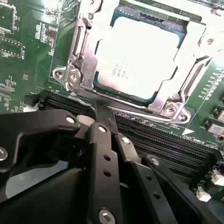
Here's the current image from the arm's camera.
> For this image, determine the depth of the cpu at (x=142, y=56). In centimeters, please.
12.9 centimeters.
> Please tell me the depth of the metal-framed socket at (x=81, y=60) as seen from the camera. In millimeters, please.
141 millimeters.
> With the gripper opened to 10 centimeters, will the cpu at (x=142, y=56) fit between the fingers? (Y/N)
Y.
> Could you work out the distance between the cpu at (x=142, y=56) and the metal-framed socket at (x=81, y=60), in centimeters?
3.9 centimeters.
